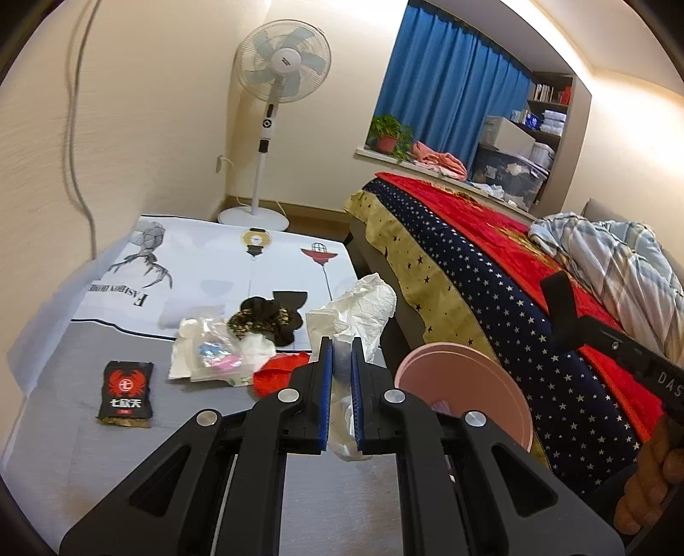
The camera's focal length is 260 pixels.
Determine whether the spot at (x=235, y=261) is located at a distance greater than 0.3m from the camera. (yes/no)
yes
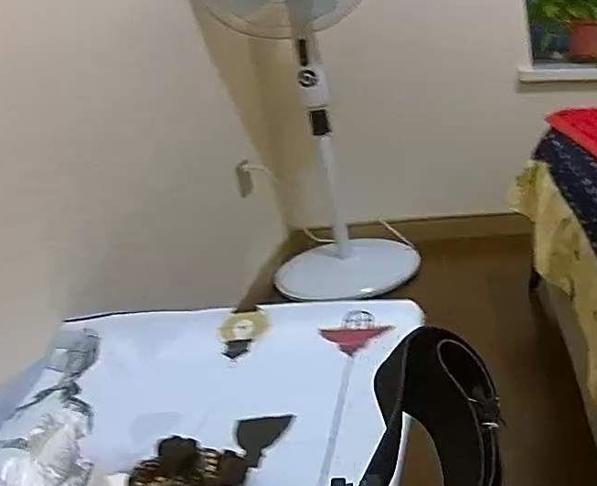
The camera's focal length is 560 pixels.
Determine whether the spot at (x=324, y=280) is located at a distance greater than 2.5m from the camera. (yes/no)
no
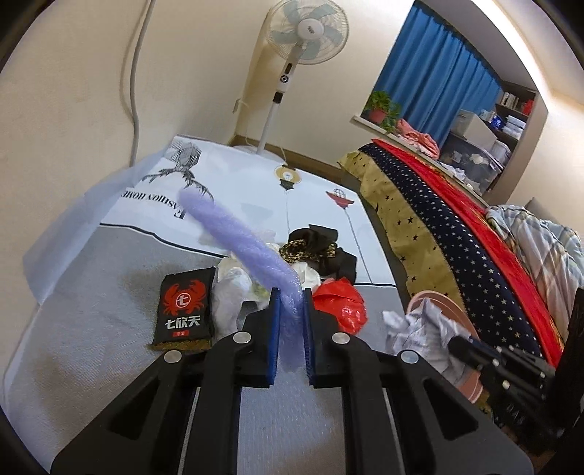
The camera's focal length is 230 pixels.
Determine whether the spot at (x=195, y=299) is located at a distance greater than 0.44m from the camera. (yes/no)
no
